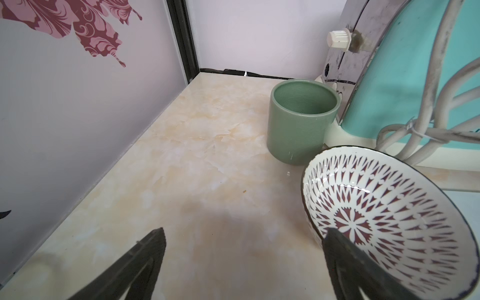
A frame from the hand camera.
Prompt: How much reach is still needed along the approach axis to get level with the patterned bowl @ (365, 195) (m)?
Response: It's 0.066 metres.

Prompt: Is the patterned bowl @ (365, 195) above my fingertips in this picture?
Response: Yes.

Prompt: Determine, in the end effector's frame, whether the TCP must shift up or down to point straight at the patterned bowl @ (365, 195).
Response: It's down in the gripper's frame.

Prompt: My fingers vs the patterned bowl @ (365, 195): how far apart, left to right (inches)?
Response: Close to 4.9 inches to the right.

